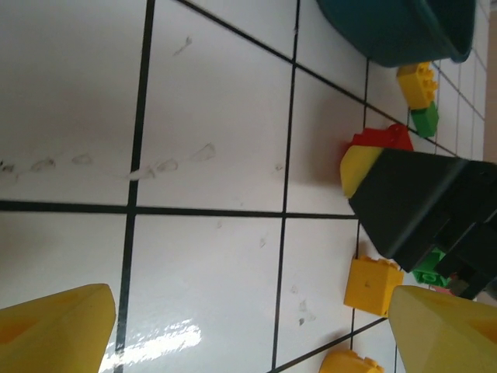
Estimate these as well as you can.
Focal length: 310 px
> Straight-line distance, gripper fingertips to the yellow lego seen at (373, 284)?
roughly 7.1 inches
